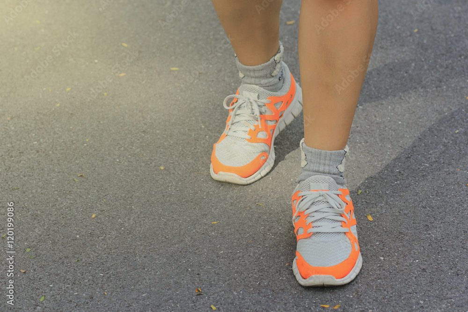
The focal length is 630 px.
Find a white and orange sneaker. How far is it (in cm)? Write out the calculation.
Location: (253, 130)
Opposite edges: (223, 181), (290, 72)
Size in pixels = √((290 − 223)² + (181 − 72)²) = 128 px
Real size ≈ 21.4 cm
Depth = focal length × real size / size in pixels = 630 × 21.4 / 128 = 105.3 cm
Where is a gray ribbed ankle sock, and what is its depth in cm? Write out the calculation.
Location: (322, 163)
Opposite edges: (301, 160), (344, 167)
Size in pixels = √((344 − 301)² + (167 − 160)²) = 44 px
Real size ≈ 6.3 cm
Depth = focal length × real size / size in pixels = 630 × 6.3 / 44 = 90.2 cm
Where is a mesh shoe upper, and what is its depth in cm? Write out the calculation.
Location: (248, 122)
Opposite edges: (225, 165), (283, 63)
Size in pixels = √((283 − 225)² + (165 − 63)²) = 117 px
Real size ≈ 19.7 cm
Depth = focal length × real size / size in pixels = 630 × 19.7 / 117 = 106.1 cm
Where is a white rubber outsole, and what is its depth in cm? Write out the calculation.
Location: (270, 159)
Opposite edges: (234, 183), (301, 90)
Size in pixels = √((301 − 234)² + (183 − 90)²) = 115 px
Real size ≈ 19.5 cm
Depth = focal length × real size / size in pixels = 630 × 19.5 / 115 = 106.8 cm
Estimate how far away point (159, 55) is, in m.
1.37
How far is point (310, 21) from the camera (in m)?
0.83
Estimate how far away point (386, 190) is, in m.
1.01
